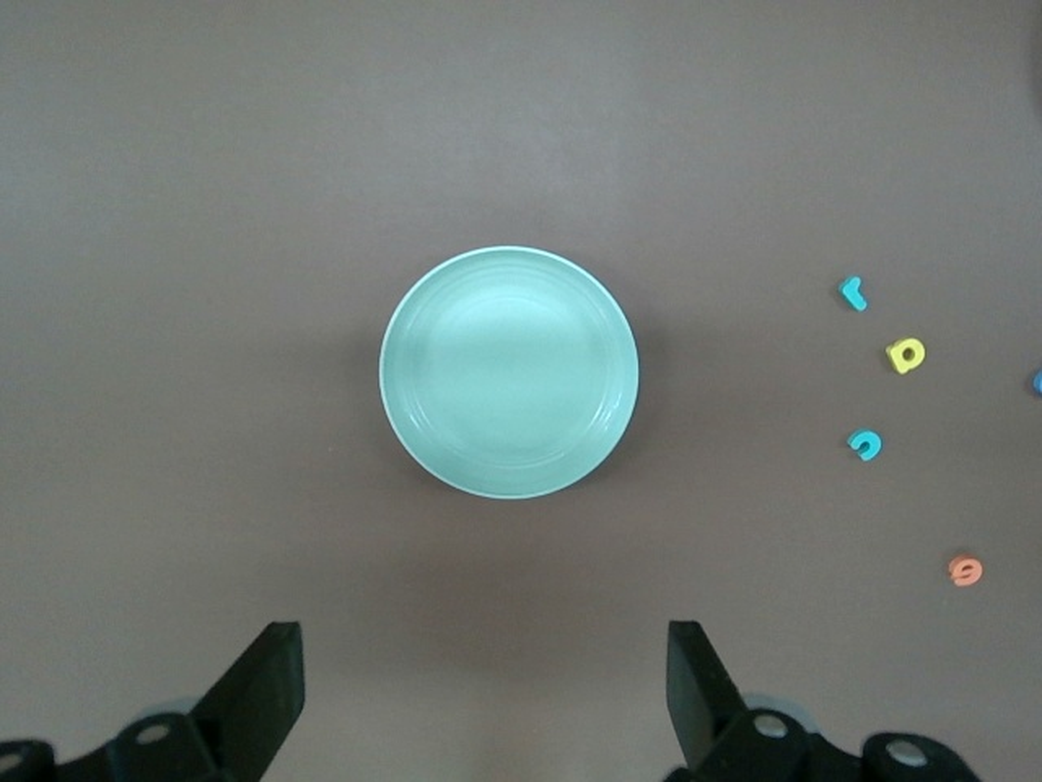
Width of the green plate greater than 370mm? no
What's the depth of the green plate in this frame? Give it in mm. roughly 495mm
